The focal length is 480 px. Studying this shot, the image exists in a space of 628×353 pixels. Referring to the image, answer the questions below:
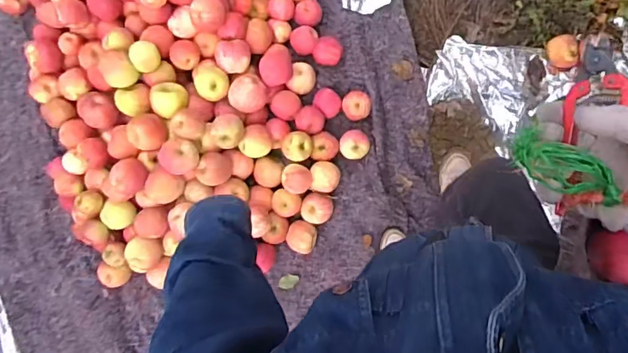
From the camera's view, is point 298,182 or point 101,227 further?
point 101,227

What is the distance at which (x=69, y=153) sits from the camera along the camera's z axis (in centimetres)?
134.2

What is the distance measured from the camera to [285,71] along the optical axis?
4.122ft

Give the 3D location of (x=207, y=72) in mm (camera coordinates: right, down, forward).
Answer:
(-263, -260, 1215)

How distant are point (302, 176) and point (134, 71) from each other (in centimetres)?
50.8

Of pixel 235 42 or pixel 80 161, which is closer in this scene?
pixel 235 42

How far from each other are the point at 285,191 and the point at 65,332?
31.44 inches

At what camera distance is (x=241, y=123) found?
1237mm

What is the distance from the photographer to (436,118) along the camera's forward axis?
1302 millimetres

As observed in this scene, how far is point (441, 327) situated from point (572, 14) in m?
1.276

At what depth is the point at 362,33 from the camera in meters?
1.303

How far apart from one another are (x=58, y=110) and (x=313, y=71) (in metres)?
0.686

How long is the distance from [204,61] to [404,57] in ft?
1.755

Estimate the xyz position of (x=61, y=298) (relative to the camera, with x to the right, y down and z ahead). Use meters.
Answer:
(-0.735, 0.357, 1.486)

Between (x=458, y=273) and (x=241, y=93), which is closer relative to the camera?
(x=458, y=273)

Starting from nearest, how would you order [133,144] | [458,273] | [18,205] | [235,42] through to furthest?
[458,273]
[235,42]
[133,144]
[18,205]

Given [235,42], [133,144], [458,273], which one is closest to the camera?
[458,273]

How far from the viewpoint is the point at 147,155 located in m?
1.331

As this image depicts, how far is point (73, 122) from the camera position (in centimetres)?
132.3

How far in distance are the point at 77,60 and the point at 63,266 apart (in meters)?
0.608

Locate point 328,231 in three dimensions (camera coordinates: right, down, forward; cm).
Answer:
(4.3, 15.2, 133.2)

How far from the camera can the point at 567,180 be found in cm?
36.9

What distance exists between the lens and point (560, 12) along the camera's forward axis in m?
1.248
